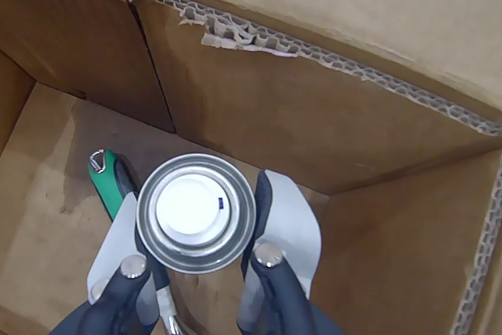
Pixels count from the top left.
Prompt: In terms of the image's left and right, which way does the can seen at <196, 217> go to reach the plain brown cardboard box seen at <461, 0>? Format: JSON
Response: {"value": "right"}

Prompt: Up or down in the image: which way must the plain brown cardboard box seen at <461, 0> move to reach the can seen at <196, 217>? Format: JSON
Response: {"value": "down"}

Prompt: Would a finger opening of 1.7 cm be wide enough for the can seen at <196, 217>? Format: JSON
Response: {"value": false}

